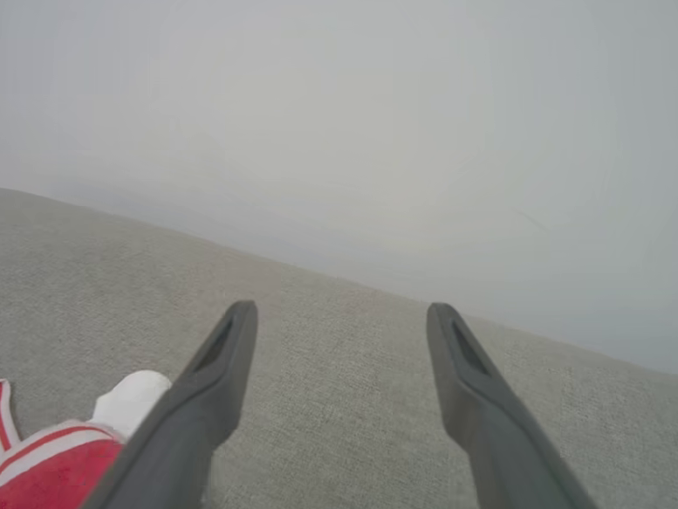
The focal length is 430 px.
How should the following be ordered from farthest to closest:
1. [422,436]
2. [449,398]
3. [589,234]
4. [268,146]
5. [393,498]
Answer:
1. [268,146]
2. [589,234]
3. [422,436]
4. [393,498]
5. [449,398]

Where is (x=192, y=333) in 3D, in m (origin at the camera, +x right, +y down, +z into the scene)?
(-0.098, 0.053, 0.293)

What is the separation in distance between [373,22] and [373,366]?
287 mm

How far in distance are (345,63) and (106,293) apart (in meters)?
0.28

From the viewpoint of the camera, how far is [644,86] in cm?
32.4

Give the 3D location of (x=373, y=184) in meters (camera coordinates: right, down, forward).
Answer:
(0.036, -0.074, 0.459)

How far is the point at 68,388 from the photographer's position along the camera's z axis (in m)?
0.25

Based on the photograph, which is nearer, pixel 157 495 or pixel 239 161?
pixel 157 495

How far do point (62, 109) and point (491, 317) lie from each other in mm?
617

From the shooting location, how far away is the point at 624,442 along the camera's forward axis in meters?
0.25

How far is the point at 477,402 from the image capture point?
0.08m

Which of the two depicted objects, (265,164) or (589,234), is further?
(265,164)

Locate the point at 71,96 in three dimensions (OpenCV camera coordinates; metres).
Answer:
(-0.350, -0.207, 0.555)

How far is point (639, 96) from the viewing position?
32.8cm

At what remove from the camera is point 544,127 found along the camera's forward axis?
1.201 feet

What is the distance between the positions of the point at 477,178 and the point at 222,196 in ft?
1.02

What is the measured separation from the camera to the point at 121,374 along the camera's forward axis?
26.2 centimetres

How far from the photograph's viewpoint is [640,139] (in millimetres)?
344

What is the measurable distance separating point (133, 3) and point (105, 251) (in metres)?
0.27

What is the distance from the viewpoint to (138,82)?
50.0cm

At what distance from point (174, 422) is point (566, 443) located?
0.787 ft

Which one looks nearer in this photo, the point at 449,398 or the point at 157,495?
the point at 157,495

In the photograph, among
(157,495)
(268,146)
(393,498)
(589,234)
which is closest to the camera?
(157,495)
